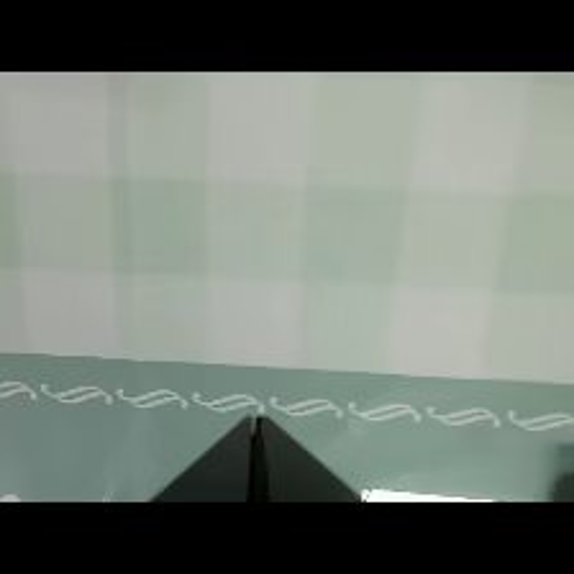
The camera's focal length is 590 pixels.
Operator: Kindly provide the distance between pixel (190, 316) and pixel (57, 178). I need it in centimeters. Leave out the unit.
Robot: 8.7
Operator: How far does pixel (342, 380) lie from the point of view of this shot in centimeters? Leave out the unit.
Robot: 29.1
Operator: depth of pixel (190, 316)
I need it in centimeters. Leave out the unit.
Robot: 28.3
